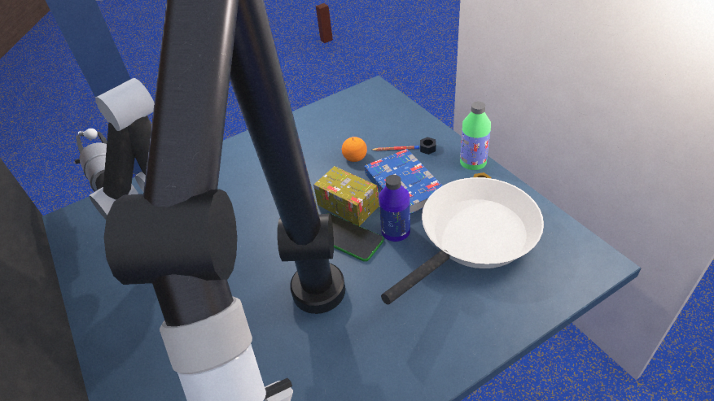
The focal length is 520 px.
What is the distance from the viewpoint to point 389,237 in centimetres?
109.2

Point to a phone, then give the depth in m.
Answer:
(355, 239), 1.098 m

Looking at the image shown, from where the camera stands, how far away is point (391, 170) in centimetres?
121.6

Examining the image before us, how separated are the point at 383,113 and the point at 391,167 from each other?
25.8cm

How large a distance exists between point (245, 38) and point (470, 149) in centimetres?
75.5

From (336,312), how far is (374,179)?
13.80 inches

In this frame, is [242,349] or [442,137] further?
[442,137]

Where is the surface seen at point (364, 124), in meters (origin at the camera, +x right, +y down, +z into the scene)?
(0.020, -0.202, 1.395)

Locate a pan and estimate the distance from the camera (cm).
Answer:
(475, 227), 109.9 cm

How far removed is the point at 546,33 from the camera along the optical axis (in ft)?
4.451

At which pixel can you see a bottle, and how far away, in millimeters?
(475, 137), 1165 millimeters

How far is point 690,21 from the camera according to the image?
3.391 ft

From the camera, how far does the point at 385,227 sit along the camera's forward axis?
107.6cm

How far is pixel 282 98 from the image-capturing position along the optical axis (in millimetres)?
624

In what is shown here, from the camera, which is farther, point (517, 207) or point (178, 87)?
point (517, 207)

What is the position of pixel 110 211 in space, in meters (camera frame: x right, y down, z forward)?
(-0.203, 0.009, 0.430)

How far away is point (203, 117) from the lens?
441 millimetres

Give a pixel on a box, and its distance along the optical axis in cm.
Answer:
(347, 195), 111.2 cm

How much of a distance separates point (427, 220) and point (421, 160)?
23.0 cm

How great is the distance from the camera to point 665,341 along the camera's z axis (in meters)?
1.735

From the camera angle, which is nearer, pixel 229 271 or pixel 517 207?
pixel 229 271
